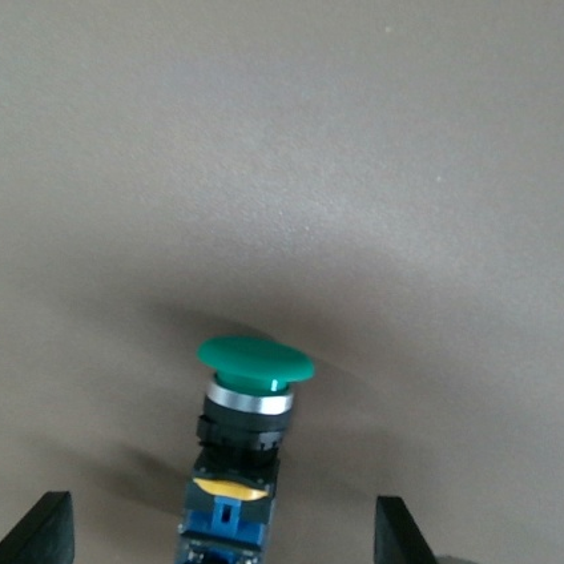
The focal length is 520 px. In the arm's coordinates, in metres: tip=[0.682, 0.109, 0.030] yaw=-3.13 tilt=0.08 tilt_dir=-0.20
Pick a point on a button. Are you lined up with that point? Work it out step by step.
Button: at (240, 439)
Going straight down, the gripper lands at: (228, 508)
Error right in the image ≈ 0.003 m
Error up in the image ≈ 0.022 m
Image right, in the arm's axes = (cos(yaw), sin(yaw)) = (cos(-3.13), sin(-3.13)) = (-1.000, -0.012)
Image up, in the arm's axes = (-sin(yaw), cos(yaw)) = (0.012, -1.000)
Move = error right × image right + error up × image up = 0.003 × (-1.000, -0.012) + 0.022 × (0.012, -1.000) = (-0.003, -0.022) m
Target = tip + move = (0.682, 0.109) + (-0.003, -0.022) = (0.679, 0.087) m
Distance to move = √((-0.003)² + (-0.022)²) = 0.022 m
Lined up (within 0.02 m)? 0.022 ≥ 0.02, so no
